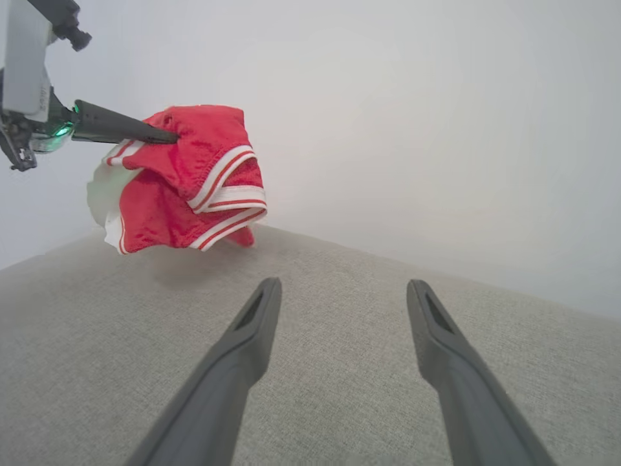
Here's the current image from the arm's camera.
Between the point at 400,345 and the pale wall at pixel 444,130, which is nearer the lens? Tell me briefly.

I'd say the point at 400,345.

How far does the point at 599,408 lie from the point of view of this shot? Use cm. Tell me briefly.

Its depth is about 19.1 cm.

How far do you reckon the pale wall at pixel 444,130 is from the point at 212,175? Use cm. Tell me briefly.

Roughly 36.4 cm in a straight line.

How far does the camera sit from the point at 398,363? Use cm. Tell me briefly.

23.6 cm or so.

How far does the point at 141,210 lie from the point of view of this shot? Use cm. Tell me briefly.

The camera is 28.8 cm from the point at 141,210.

